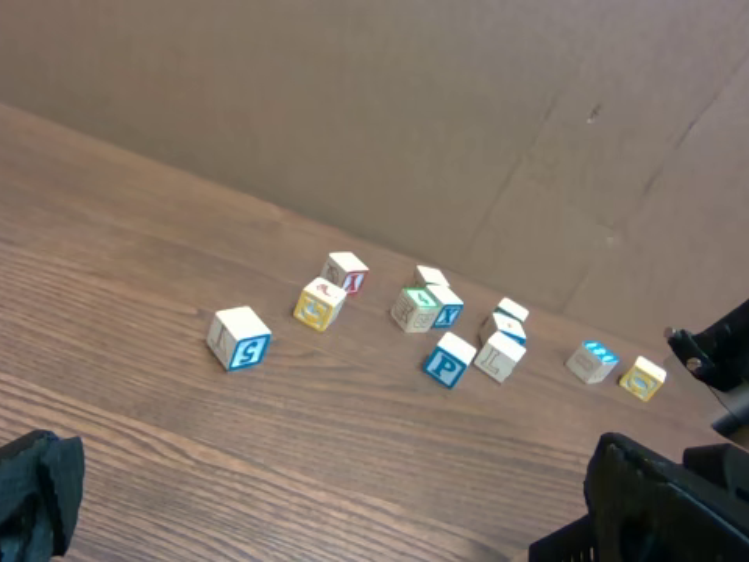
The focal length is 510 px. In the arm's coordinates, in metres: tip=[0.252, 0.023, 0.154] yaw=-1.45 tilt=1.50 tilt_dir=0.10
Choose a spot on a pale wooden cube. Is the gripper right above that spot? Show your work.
Pale wooden cube: at (239, 337)
Going straight down, the gripper lands: below the image
Gap right in the image ≈ -0.004 m
Gap up in the image ≈ 0.210 m
Image right, in the arm's axes = (cos(yaw), sin(yaw)) = (cos(-1.45), sin(-1.45)) = (0.121, -0.993)
Image up, in the arm's axes = (-sin(yaw), cos(yaw)) = (0.993, 0.121)
Move = gap right × image right + gap up × image up = -0.004 × (0.121, -0.993) + 0.210 × (0.993, 0.121) = (0.208, 0.029) m
New position = tip + move = (0.252, 0.023) + (0.208, 0.029) = (0.460, 0.052) m
Distance to move = √(0.208² + 0.029²) = 0.210 m
Lined up (within 0.02 m)? 0.210 ≥ 0.02, so no
